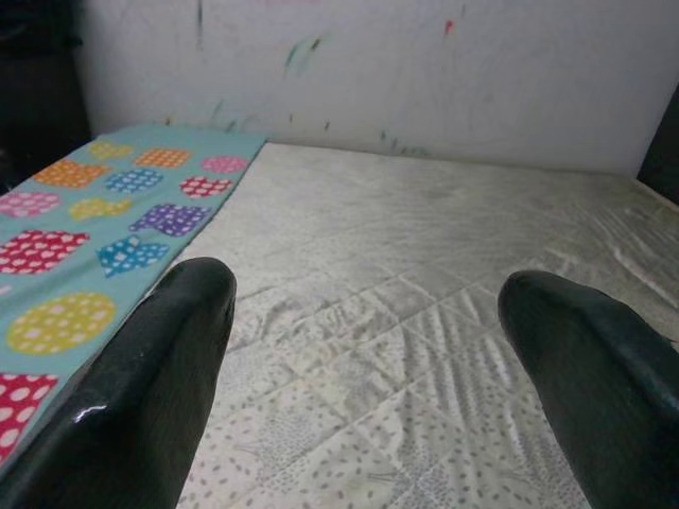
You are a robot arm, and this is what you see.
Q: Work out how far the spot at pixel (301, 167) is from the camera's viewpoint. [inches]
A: 49.8 in.
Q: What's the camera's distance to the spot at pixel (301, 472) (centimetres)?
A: 46.6 cm.
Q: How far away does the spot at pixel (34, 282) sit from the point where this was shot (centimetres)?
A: 70.0 cm.
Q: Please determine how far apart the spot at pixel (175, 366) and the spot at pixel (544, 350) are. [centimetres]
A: 6.9 cm.
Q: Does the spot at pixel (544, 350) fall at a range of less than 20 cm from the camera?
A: Yep.
